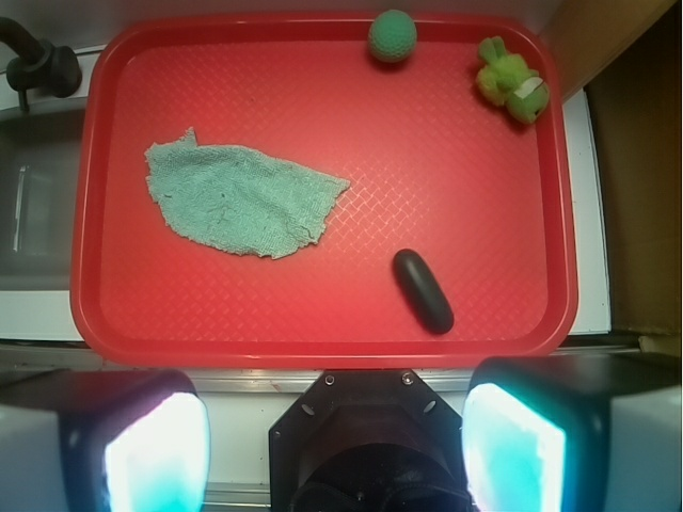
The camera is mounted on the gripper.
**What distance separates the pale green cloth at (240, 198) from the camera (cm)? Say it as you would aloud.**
Thirty centimetres

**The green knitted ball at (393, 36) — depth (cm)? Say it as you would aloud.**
Twenty-eight centimetres

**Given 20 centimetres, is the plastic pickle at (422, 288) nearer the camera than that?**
No

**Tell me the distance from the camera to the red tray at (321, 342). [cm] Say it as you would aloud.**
Twenty-nine centimetres

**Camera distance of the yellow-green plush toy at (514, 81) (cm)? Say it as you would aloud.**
Twenty-eight centimetres

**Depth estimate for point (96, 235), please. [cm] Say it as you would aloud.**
Twenty-nine centimetres

